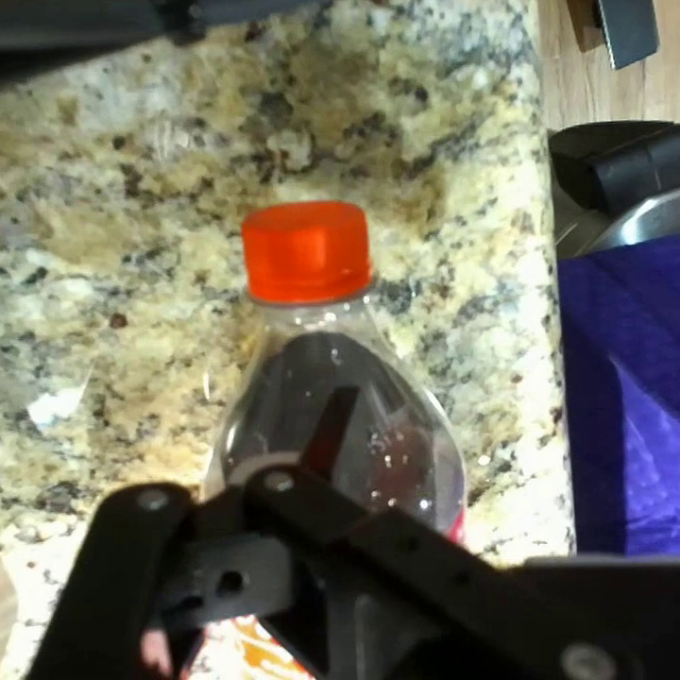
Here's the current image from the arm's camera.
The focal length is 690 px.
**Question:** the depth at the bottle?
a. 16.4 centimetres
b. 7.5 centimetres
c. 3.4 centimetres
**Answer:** a

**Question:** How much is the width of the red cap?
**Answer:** 2.9 centimetres

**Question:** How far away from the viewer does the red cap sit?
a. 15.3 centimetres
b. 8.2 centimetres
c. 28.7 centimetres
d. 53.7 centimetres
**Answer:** a

